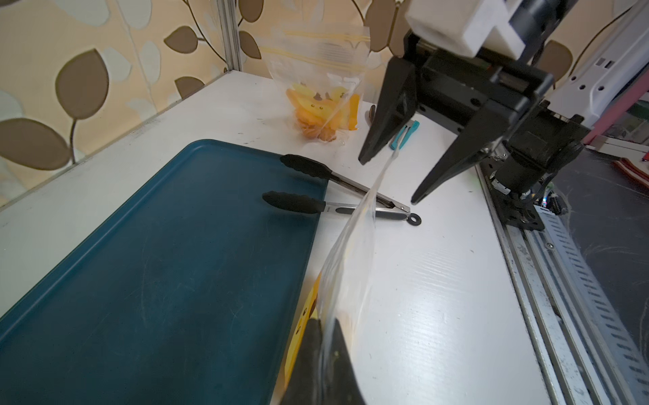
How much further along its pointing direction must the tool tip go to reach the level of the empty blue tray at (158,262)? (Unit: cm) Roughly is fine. 15 cm
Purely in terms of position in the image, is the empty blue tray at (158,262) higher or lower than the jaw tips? higher
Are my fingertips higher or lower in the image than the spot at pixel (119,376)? higher
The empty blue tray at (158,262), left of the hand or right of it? left
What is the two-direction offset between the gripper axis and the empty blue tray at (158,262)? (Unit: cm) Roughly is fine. 20 cm to the left, then 10 cm down
